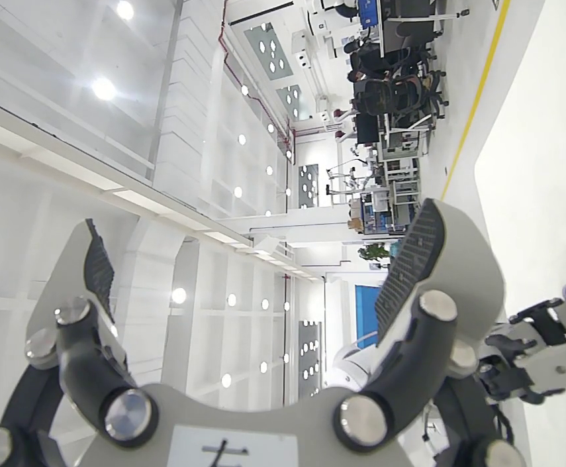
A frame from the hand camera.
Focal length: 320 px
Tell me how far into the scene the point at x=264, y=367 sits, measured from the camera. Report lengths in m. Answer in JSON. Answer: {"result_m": 6.72}
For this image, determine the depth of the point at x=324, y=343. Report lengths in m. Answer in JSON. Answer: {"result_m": 6.70}
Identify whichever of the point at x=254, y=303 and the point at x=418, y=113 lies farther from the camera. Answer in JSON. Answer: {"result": "point at x=254, y=303"}
